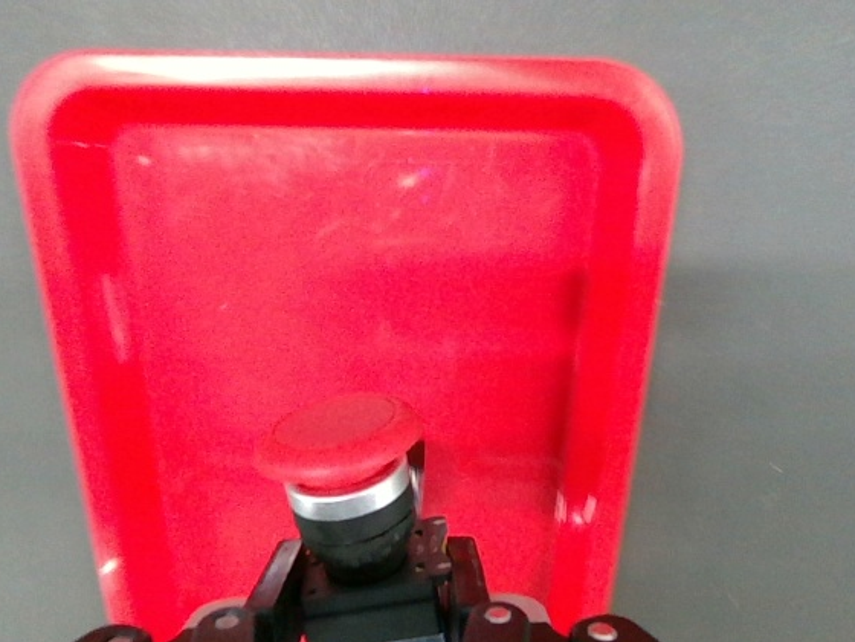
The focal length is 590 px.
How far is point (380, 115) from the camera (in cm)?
24.6
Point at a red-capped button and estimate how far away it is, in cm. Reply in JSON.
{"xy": [338, 442], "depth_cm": 13.0}
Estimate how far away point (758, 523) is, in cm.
31.8
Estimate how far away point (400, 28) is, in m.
0.242
